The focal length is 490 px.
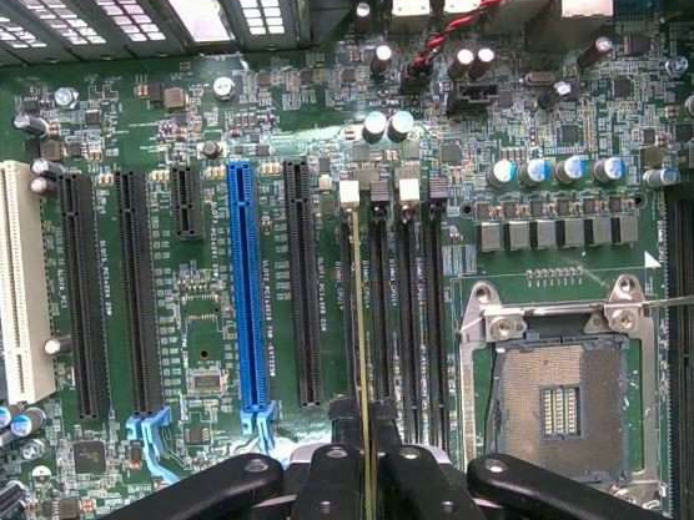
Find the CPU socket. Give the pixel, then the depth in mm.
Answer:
(557, 403), 189 mm

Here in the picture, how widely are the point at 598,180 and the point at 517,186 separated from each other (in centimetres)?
3.1

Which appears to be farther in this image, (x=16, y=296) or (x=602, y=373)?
(x=602, y=373)

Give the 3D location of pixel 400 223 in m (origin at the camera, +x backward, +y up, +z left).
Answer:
(-0.184, 0.013, -0.020)

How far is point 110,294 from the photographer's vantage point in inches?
7.23

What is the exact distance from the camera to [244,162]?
0.175m

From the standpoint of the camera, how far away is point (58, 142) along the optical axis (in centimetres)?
18.0

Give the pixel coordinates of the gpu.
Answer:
[360,336]

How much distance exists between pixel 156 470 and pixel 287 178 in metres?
0.114

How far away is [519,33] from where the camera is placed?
18.5 cm

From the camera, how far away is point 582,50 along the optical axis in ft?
0.614

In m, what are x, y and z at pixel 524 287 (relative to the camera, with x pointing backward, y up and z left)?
(-0.189, -0.011, -0.068)

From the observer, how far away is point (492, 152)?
0.187 meters

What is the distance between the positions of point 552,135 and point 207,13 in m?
0.130

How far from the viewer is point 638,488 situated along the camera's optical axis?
0.624 feet

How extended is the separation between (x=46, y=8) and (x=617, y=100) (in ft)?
0.647

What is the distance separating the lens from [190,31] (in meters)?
0.166
